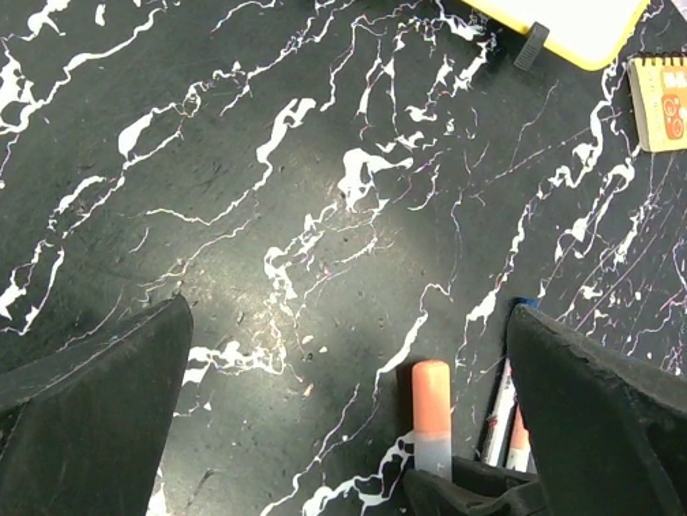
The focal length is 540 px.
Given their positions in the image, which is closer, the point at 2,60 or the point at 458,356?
the point at 2,60

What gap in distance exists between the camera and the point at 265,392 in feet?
0.974

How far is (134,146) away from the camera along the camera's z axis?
27.8 cm

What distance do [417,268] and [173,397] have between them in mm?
225

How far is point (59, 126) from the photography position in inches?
10.43

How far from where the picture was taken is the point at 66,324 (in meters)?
0.260

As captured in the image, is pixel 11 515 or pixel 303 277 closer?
pixel 11 515

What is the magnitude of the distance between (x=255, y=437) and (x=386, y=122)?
20.4 cm

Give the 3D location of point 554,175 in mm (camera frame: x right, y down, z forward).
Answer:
(158, -62, 396)

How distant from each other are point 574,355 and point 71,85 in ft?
0.878

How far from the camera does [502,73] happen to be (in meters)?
0.383

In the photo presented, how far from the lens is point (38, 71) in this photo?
26.3 cm

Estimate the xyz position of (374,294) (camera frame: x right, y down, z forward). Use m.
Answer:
(0.019, 0.022, 0.328)

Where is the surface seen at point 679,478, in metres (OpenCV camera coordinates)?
(0.045, 0.029, 0.070)

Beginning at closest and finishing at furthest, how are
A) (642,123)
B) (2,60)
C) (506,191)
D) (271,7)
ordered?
1. (2,60)
2. (271,7)
3. (506,191)
4. (642,123)

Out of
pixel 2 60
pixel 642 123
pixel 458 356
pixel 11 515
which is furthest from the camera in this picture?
pixel 642 123

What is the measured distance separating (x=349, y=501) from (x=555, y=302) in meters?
0.200

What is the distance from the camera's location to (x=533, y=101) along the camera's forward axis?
393 millimetres

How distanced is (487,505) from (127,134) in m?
0.251

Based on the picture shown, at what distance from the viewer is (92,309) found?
265mm

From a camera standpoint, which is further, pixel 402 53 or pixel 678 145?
pixel 678 145

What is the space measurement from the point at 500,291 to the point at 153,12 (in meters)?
0.275

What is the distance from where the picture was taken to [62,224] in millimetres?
263
